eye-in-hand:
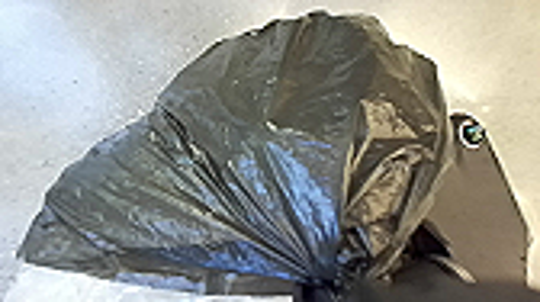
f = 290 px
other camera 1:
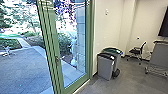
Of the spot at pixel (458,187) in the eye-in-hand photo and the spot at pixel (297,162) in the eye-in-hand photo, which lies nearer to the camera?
The spot at pixel (297,162) in the eye-in-hand photo.
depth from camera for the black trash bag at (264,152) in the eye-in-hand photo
140 millimetres.
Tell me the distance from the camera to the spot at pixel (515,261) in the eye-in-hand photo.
527 millimetres.
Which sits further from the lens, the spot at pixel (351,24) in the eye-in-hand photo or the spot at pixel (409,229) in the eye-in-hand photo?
The spot at pixel (351,24) in the eye-in-hand photo.
